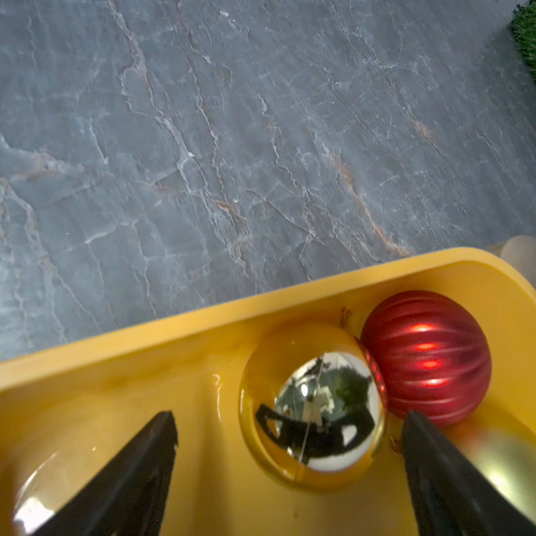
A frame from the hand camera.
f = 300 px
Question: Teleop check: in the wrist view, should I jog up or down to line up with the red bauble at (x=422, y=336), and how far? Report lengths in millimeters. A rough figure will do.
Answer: 4 mm up

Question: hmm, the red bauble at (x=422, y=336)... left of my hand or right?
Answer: right

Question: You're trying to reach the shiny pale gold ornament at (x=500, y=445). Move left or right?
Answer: right

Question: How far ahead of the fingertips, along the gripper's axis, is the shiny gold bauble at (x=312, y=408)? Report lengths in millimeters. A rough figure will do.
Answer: approx. 7 mm

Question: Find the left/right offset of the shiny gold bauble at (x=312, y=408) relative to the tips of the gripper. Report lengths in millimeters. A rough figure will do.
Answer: 8 mm to the right

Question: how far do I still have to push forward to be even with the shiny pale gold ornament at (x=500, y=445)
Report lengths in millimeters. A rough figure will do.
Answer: approx. 19 mm

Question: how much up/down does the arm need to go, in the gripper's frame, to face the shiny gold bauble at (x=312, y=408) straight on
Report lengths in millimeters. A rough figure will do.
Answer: 1 mm up

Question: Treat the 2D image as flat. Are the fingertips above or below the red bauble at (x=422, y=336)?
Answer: below

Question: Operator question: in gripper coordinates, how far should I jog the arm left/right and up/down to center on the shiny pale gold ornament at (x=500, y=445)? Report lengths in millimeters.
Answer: 89 mm to the right; 34 mm down

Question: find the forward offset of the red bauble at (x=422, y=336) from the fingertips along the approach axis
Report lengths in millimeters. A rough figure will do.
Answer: approx. 38 mm

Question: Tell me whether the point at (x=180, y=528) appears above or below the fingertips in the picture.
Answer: below

